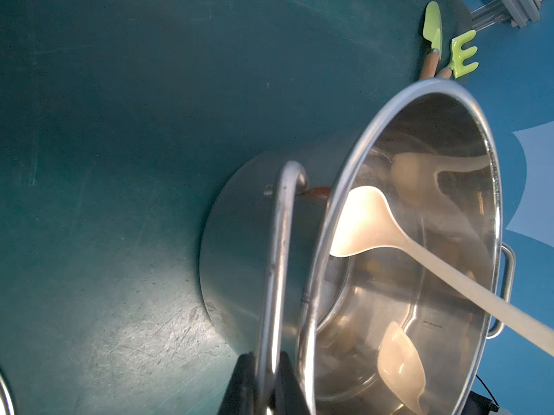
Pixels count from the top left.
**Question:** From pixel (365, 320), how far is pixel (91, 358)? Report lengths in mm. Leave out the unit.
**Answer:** 296

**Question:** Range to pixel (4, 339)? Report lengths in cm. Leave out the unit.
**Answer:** 15.4

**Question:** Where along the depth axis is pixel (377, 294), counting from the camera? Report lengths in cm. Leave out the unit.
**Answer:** 31.0

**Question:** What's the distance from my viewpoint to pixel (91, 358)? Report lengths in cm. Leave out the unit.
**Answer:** 18.4

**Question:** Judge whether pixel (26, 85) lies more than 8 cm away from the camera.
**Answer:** Yes.

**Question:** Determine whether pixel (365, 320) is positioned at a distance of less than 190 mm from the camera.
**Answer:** No.

